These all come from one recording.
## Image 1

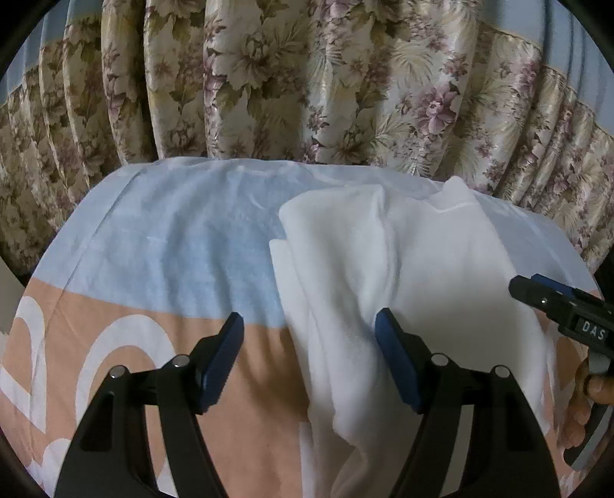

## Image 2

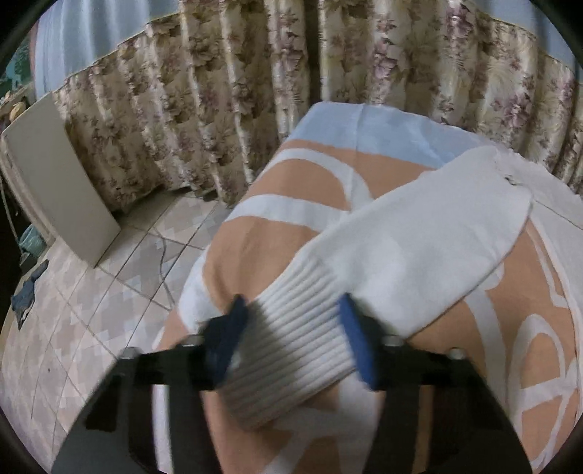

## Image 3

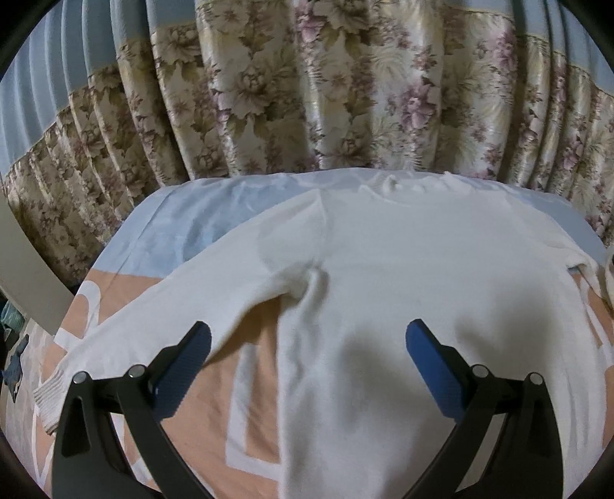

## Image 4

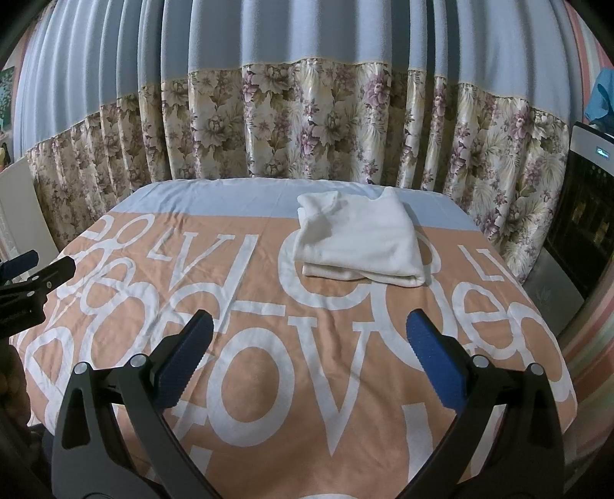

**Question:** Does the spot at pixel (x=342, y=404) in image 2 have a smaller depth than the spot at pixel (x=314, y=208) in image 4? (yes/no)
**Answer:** Yes

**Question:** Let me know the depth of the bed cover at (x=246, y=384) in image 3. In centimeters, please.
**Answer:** 16.4 cm

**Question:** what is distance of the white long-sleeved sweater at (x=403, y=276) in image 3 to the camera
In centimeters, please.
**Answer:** 22.0 cm

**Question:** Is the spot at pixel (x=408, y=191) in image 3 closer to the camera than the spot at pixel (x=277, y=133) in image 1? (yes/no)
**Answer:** Yes

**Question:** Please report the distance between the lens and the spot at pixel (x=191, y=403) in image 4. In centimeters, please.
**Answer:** 17.6 cm

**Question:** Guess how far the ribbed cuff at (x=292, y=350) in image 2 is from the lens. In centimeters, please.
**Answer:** 10.7 cm

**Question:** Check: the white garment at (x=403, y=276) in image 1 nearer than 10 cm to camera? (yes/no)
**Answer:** No

